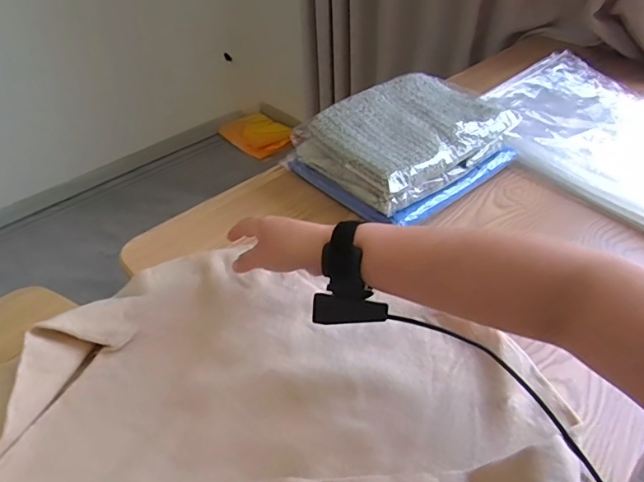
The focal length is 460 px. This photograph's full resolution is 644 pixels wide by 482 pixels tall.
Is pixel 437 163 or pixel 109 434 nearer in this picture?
pixel 109 434

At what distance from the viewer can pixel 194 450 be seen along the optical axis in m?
0.421

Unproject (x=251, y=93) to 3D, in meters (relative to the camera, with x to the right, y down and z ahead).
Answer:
(-0.366, -0.770, 2.399)

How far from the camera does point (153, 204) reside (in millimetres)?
1823

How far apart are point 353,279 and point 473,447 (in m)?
0.184

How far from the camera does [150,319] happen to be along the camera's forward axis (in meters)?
0.518

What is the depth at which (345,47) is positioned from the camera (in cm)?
155.5

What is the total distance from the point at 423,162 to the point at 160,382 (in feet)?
1.296

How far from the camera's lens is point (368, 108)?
0.660 m

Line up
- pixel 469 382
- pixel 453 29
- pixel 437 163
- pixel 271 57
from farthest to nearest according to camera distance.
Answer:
pixel 271 57 > pixel 453 29 > pixel 437 163 > pixel 469 382

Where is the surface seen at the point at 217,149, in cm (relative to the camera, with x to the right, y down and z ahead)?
(-49.7, -43.7, 219.9)

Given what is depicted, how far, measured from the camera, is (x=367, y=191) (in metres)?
0.615

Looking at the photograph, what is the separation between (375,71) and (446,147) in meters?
1.023

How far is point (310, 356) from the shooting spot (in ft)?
1.592

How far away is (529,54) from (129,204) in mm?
1490

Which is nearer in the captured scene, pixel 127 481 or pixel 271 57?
pixel 127 481

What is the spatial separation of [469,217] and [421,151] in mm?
122

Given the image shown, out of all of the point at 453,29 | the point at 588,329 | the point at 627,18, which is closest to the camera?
the point at 588,329

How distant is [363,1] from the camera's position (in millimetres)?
1413

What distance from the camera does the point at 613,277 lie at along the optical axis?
303 mm

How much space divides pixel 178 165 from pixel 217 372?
176.6 cm

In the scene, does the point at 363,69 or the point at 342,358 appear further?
the point at 363,69

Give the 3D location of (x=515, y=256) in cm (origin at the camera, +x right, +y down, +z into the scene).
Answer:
(13.7, 1.1, 32.6)
